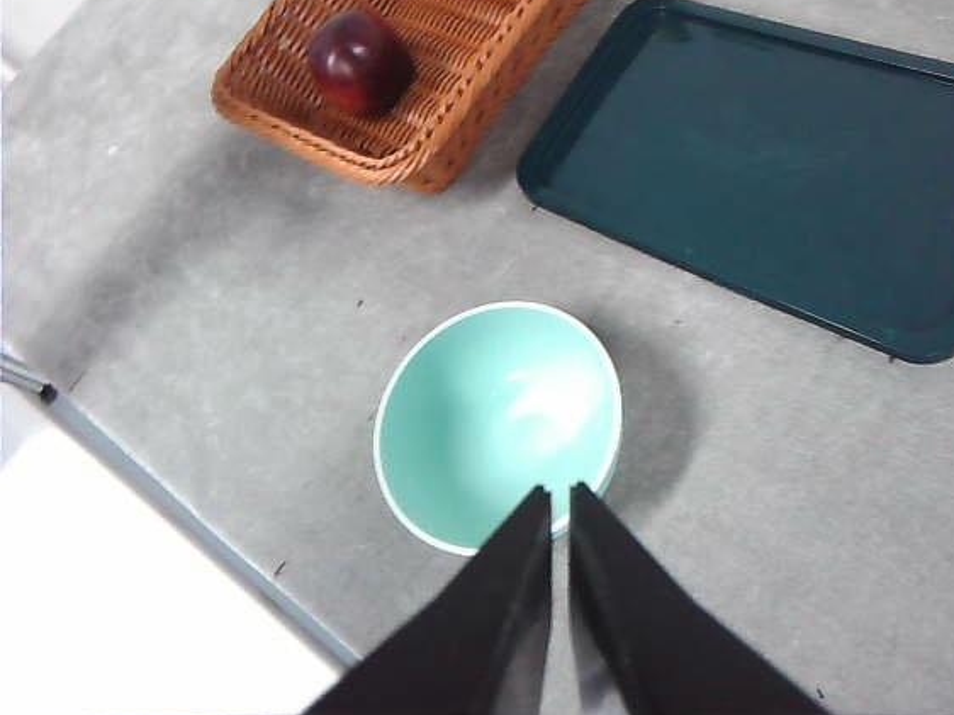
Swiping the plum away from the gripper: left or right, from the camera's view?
Left.
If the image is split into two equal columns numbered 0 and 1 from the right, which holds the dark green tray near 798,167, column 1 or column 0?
Column 0.
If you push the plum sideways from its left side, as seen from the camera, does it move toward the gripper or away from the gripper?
Toward the gripper.
